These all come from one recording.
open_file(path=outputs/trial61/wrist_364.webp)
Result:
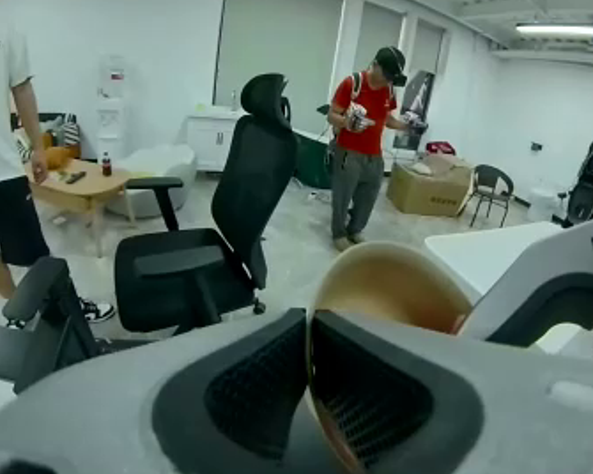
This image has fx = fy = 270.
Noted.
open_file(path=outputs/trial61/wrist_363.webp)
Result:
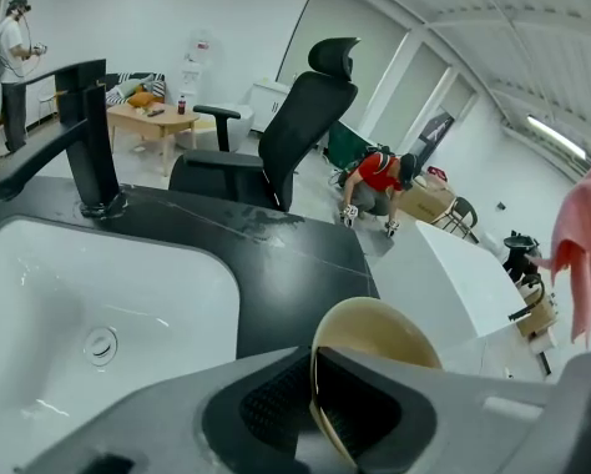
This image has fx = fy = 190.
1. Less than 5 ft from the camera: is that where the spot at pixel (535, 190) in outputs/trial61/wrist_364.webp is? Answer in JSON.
{"answer": false}
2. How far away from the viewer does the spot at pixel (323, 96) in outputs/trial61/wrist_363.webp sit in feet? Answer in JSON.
{"answer_ft": 2}
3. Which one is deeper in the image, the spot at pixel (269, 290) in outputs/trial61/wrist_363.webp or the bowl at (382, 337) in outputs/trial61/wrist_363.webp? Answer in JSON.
{"answer": "spot at pixel (269, 290) in outputs/trial61/wrist_363.webp"}
